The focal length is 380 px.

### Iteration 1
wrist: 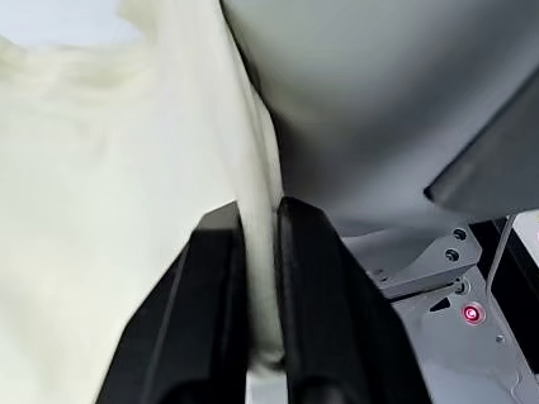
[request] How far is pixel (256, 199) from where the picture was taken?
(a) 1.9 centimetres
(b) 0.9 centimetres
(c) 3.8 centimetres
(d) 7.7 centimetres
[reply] (d)

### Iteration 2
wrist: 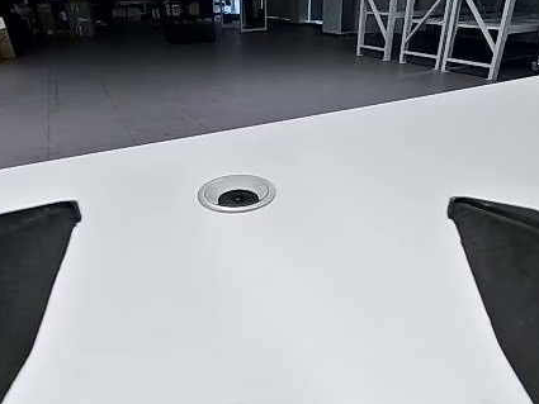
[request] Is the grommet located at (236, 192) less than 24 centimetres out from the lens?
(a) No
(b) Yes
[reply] (a)
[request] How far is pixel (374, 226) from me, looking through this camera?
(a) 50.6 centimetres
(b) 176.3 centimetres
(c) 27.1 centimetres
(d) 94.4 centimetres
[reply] (c)
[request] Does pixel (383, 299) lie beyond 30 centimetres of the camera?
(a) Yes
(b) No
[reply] (b)
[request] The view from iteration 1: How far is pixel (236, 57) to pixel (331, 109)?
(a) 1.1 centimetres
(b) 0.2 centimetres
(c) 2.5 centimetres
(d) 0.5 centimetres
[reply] (c)
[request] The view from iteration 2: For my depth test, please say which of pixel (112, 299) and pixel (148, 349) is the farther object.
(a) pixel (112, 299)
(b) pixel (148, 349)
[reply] (a)
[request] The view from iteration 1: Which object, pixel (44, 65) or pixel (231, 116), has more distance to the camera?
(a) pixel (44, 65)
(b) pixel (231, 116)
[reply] (a)
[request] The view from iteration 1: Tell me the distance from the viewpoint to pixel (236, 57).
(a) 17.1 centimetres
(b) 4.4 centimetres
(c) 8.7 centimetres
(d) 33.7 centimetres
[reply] (c)
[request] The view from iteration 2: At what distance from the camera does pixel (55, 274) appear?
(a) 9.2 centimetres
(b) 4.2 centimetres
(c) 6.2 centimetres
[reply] (a)
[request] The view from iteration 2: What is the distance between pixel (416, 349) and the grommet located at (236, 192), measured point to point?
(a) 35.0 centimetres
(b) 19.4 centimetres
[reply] (b)
